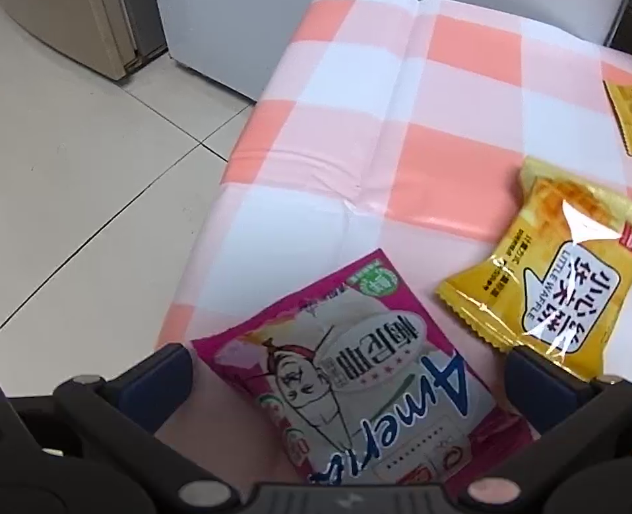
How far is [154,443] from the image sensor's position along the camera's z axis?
0.075 m

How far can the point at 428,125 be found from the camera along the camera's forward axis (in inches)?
8.60

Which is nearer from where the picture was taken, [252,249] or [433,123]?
[252,249]

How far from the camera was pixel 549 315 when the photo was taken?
15.2cm

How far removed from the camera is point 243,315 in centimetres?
16.8

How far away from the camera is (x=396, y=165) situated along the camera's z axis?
20.4cm

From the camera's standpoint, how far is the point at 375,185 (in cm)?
19.8

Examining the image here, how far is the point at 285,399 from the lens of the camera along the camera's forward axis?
136mm

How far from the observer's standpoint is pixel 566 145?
8.52 inches

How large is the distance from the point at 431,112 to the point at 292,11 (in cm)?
28.5

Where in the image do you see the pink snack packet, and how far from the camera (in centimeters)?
(355, 383), 14.0 centimeters

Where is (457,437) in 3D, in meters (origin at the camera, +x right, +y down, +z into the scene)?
(0.040, 0.052, 0.131)

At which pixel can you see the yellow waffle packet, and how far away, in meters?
(555, 274), 0.156 meters

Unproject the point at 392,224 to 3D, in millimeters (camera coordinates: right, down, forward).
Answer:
(29, -12, 187)

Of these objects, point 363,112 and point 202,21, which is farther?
point 202,21

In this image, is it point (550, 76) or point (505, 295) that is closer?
point (505, 295)

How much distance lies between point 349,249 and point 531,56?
0.592ft

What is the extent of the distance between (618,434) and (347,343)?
86 mm

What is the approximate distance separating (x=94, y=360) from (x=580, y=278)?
462 mm
